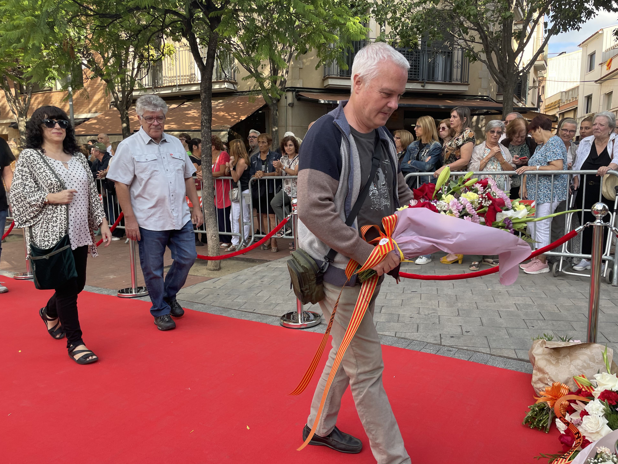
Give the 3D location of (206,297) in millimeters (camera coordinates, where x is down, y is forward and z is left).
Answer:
(768, 5892, 1203)

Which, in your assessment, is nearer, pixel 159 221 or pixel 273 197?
pixel 159 221

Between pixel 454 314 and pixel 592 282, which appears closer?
pixel 592 282

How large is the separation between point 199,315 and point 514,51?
1280cm

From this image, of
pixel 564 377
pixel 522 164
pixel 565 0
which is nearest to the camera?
pixel 564 377

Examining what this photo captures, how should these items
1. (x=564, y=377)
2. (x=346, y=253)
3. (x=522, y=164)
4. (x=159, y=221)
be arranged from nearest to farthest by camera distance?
(x=346, y=253) → (x=564, y=377) → (x=159, y=221) → (x=522, y=164)

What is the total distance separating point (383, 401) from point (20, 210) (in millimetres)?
3203

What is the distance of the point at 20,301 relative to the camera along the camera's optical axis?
5846 mm

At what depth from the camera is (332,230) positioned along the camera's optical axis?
2.18m

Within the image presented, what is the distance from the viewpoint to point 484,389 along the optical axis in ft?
11.0

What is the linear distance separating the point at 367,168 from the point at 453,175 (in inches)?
156

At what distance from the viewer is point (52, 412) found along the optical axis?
10.7 ft

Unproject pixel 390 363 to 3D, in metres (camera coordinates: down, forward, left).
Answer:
(1.01, 3.81, -0.62)

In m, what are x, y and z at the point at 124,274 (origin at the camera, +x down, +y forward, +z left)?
(0.61, 7.26, 2.68)

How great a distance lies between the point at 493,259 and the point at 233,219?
4204 mm

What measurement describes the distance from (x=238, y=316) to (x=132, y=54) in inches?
500

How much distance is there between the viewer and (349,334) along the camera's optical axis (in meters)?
2.28

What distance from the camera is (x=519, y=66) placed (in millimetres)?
30410

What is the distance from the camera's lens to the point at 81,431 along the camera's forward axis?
3.02 metres

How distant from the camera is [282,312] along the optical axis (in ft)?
16.9

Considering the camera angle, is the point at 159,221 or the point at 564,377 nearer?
the point at 564,377

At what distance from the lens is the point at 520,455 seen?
2.65m

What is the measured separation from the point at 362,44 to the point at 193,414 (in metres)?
18.8
